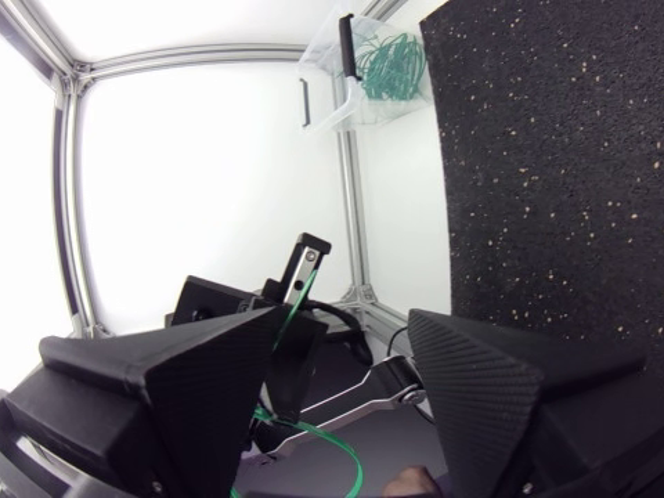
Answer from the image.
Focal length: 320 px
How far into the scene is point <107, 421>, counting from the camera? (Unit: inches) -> 1.5 in
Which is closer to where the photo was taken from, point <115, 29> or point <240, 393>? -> point <240, 393>
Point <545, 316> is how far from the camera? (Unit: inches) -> 13.0 in
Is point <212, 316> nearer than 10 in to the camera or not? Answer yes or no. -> yes
